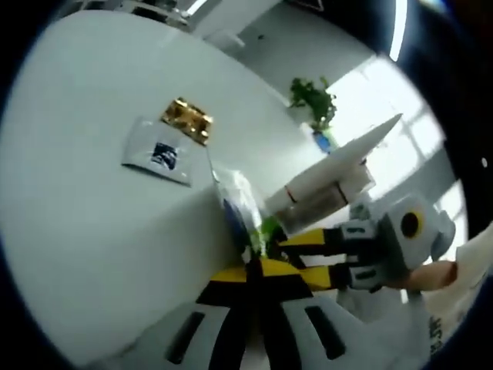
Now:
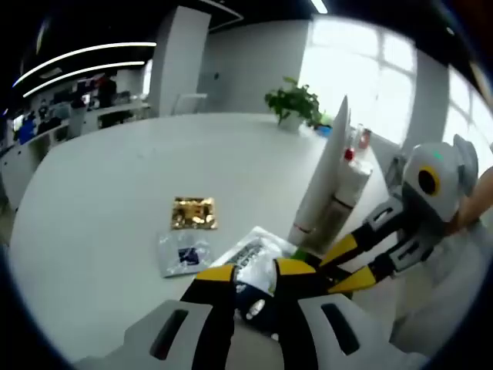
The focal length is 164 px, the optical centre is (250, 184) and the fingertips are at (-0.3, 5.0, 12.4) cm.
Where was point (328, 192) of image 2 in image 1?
[333, 179]
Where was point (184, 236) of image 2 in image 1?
[170, 134]
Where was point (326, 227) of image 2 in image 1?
[313, 207]
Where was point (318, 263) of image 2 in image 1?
[285, 240]
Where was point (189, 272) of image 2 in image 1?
[156, 172]
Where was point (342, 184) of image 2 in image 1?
[348, 180]
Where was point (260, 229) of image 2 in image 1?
[243, 176]
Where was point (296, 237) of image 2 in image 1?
[278, 202]
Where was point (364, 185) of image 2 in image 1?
[366, 191]
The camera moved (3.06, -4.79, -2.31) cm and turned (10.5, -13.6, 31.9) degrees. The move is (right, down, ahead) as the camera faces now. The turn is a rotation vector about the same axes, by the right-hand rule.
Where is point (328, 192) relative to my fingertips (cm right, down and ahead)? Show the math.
Same point in image 1: (333, 179)
Lens distortion: small
With the camera's turn undone = (333, 179) rotated by (-10.5, 13.6, -31.9) degrees = (376, 148)
Shift in x = 376 - 328 = 48 px
Pixels from centre = 376 - 250 = 126 px
Depth = (focal length × move right - pixels from centre × move ahead) / shift = (164 × 3.06 - 126 × (-2.31)) / 48 = (501.84 - (-291.06)) / 48 = 792.9 / 48 = 16.5 cm
Right of the camera ≈ 8.6 cm
Down from the camera ≈ 0.9 cm
Offset = (right, down, depth) - fingertips = (8.6, 0.9, 16.5) - (-0.3, 5.0, 12.4) = (8.9, -4.1, 4.1) cm
Between the fingers? no
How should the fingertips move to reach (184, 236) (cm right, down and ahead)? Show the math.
Same point in image 1: (170, 134)
Lens distortion: too large to triangulate
Depth by eye ≈ 18.6 cm
Right of the camera ≈ -8.2 cm
Down from the camera ≈ 6.6 cm
Offset = (right, down, depth) - fingertips = (-8.2, 6.6, 18.6) - (-0.3, 5.0, 12.4) = (-7.9, 1.6, 6.2) cm
Between the fingers? no
